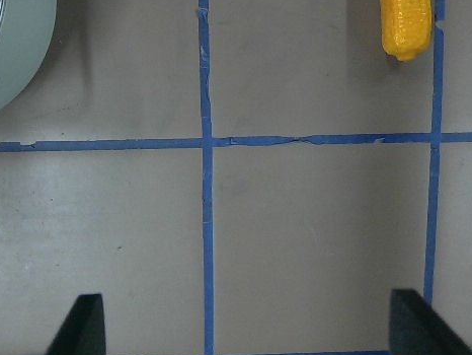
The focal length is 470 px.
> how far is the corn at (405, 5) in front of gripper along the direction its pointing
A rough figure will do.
28 centimetres.
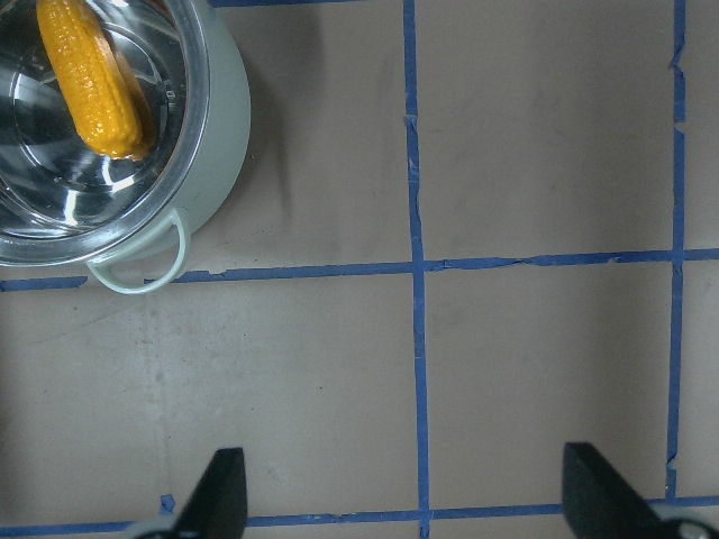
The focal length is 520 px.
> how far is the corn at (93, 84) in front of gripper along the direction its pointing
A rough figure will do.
23 centimetres.
